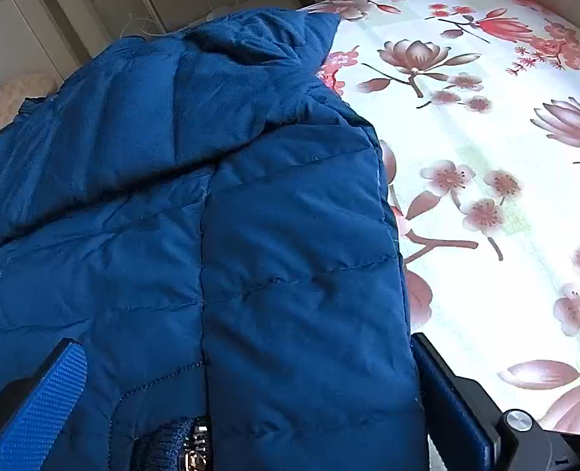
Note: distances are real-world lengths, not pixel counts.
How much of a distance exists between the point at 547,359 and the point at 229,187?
0.146m

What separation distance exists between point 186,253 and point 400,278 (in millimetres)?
82

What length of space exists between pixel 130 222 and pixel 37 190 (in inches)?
3.45

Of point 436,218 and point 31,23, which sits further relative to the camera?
point 31,23

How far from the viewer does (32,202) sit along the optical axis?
194 millimetres

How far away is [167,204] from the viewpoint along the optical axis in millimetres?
171

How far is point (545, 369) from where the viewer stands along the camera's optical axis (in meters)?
0.104

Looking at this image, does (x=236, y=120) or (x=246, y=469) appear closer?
(x=246, y=469)

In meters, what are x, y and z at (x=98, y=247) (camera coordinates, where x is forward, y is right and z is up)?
(0.160, -0.088, -0.006)

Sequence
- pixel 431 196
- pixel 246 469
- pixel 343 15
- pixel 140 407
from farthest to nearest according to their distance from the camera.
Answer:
pixel 343 15 → pixel 431 196 → pixel 140 407 → pixel 246 469

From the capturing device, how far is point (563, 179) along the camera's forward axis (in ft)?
0.481

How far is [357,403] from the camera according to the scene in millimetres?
99

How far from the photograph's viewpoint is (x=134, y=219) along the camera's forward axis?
16.9cm

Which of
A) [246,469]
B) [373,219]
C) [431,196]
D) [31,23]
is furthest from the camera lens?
[31,23]

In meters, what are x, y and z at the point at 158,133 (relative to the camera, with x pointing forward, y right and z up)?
(0.189, -0.069, 0.055)

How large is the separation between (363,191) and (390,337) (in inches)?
2.38

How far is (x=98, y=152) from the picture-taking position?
0.626 feet

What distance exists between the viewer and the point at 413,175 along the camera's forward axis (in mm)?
173

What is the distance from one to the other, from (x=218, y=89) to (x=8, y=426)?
186mm

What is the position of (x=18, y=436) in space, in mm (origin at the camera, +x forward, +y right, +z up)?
(57, -56, -44)

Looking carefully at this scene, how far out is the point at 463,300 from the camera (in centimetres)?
12.9

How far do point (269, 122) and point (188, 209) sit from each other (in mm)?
57
